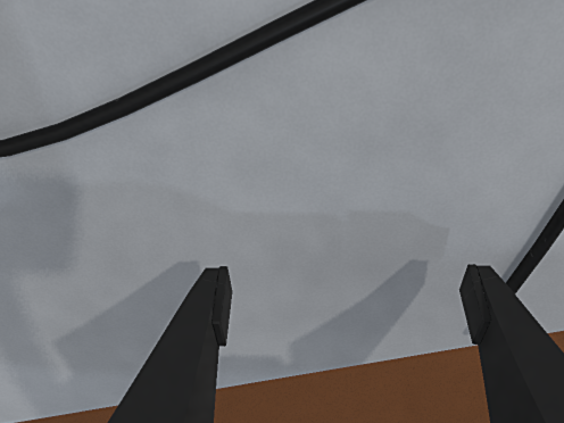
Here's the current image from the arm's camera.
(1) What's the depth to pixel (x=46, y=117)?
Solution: That's 13.4 centimeters.
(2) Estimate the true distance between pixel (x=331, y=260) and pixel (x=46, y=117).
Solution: 8.8 centimeters
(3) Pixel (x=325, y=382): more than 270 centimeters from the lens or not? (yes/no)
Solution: no
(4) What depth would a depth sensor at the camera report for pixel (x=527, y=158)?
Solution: Roughly 13.1 centimeters.
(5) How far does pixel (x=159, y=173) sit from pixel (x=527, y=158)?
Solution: Somewhere around 9.6 centimeters.
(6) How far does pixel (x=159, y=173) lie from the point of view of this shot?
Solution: 14.3 centimeters or so.
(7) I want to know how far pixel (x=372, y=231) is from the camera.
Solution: Pixel (x=372, y=231) sits about 15.2 centimeters away.
